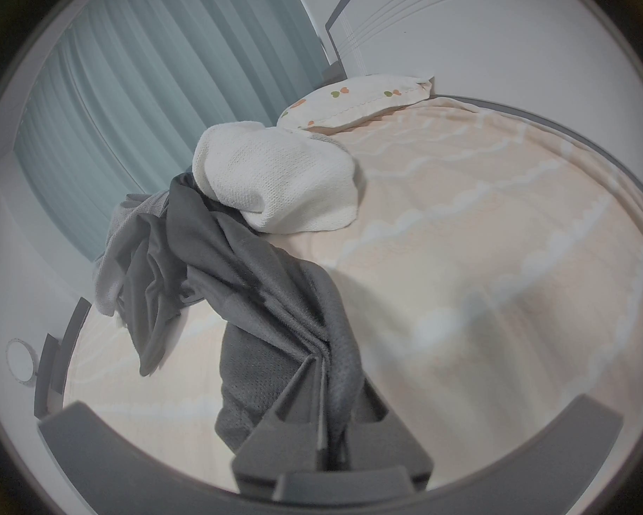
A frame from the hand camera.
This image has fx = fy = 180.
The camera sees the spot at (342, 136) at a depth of 13.5 inches.
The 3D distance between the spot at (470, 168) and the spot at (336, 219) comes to 6.0 inches.
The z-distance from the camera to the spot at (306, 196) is 5.6 inches.
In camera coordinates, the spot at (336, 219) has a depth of 6.3 inches.
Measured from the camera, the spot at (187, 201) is 5.3 inches away.
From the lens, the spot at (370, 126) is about 13.6 inches away.
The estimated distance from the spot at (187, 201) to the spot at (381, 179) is 7.6 inches.
